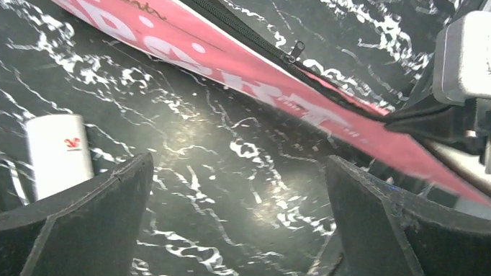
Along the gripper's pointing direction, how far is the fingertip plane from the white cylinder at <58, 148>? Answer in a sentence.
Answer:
Projected onto the approach axis, the distance from the fingertips to the white cylinder at <58, 148> comes to 0.133 meters.
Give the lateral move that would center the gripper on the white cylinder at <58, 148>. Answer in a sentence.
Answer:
The lateral move that lines the hand up with the white cylinder at <58, 148> is 0.220 meters to the left.
